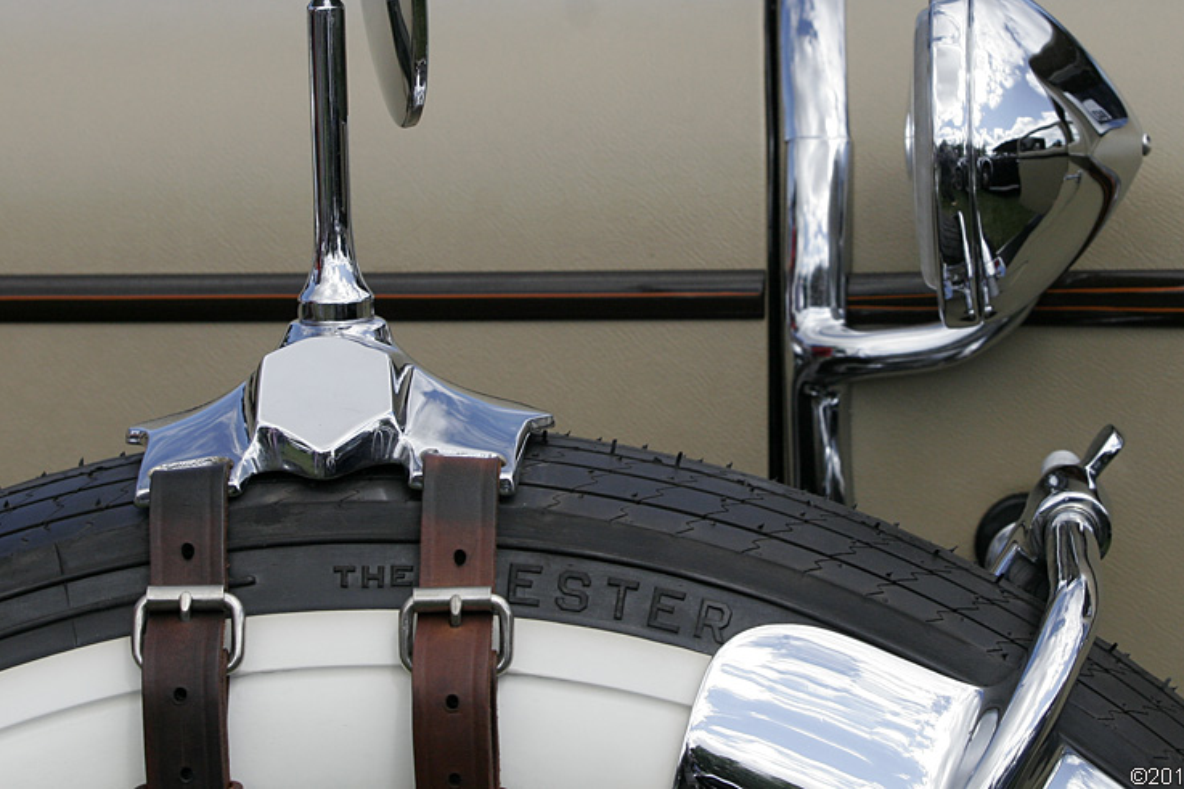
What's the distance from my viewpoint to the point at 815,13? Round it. around 96cm
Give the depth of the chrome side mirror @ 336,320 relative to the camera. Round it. around 84cm
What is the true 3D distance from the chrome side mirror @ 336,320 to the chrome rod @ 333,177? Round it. around 5cm
